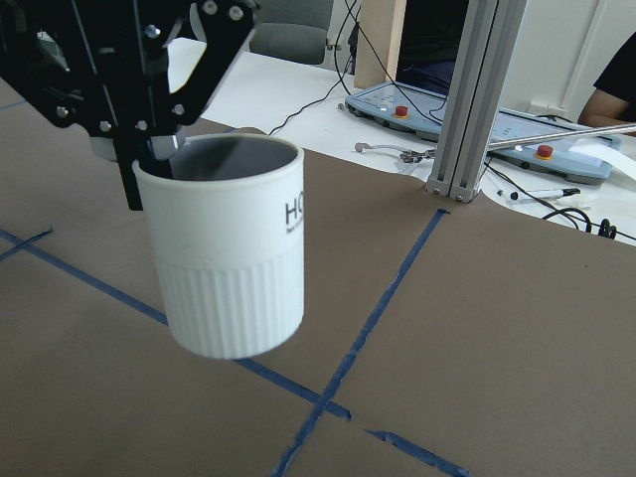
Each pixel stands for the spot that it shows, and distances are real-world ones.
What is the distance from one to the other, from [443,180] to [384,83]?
68.7 cm

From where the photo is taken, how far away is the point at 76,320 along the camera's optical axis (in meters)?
0.45

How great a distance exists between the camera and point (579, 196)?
34.12 inches

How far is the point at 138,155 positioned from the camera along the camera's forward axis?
27.9cm

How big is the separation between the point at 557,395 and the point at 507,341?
65 mm

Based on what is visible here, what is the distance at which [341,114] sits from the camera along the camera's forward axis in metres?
1.14

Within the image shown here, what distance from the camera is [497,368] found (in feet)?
1.39

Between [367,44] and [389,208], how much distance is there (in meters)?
0.76

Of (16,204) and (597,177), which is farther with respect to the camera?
(597,177)

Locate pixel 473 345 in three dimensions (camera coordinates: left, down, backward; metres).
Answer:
(-0.149, 0.105, -0.445)

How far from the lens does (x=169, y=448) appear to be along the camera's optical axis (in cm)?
34.8

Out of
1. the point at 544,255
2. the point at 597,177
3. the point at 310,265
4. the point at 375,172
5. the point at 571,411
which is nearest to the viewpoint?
the point at 571,411

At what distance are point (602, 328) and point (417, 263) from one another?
19.8 centimetres

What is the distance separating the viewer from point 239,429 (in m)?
0.36

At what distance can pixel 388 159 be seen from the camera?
950 millimetres

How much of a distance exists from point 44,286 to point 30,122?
0.46 metres

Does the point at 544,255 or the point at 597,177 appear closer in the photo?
the point at 544,255

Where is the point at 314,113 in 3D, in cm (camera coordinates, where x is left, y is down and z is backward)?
(1.2, -30.5, -113.9)

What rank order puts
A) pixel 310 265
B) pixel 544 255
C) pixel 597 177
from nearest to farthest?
pixel 310 265 < pixel 544 255 < pixel 597 177

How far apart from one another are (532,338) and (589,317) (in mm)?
80

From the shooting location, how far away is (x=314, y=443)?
35.7cm

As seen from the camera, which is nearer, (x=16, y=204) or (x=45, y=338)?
(x=45, y=338)

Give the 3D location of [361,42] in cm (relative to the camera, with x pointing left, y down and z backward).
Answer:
(-11.2, -51.9, -122.4)
